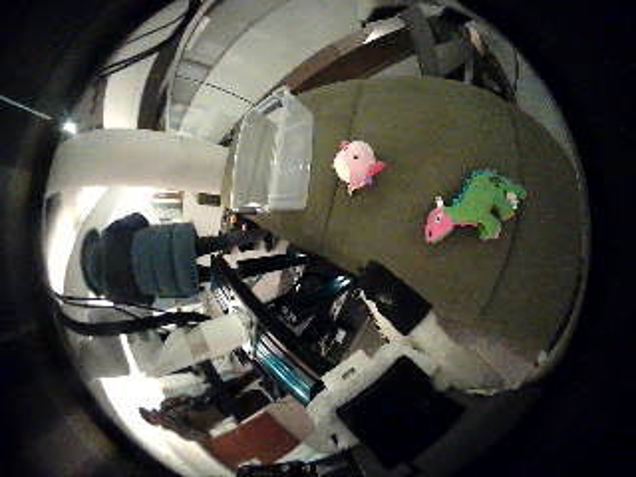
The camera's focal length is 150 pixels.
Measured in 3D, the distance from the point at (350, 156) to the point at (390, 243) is ten inches.
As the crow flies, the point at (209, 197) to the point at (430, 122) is one hundred five inches.
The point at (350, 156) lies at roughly fourteen inches from the camera.
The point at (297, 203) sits twenty inches from the camera.
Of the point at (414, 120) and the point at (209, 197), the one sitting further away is the point at (209, 197).
